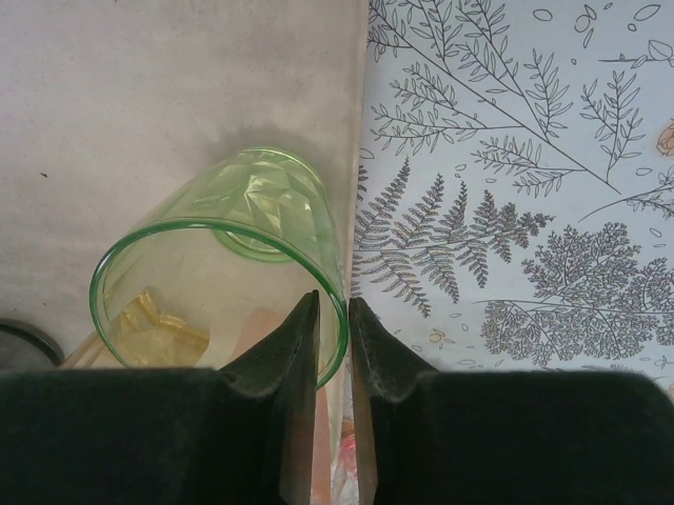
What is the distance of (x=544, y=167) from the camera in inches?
7.75

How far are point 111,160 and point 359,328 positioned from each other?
16.2 cm

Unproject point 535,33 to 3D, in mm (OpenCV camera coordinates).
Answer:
(79, -88, 166)

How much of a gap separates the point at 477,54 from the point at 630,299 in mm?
171

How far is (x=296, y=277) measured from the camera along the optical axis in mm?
231

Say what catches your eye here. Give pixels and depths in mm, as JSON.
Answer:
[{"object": "tray", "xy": [158, 95], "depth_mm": 182}]

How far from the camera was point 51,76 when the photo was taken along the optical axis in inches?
7.05

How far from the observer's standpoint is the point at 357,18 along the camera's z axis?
6.40 inches

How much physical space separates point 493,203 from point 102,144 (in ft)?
0.632

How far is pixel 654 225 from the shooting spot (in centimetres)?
21.2

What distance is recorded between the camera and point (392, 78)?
0.177 m

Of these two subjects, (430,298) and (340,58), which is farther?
(430,298)

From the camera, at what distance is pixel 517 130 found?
18.8 centimetres

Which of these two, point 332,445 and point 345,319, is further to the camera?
point 332,445

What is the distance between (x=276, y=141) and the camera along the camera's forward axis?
19.2cm

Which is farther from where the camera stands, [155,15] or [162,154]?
[162,154]

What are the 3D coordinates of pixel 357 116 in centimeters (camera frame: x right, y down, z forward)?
(0.8, -6.0, 18.3)

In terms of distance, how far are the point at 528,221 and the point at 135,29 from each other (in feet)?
0.660
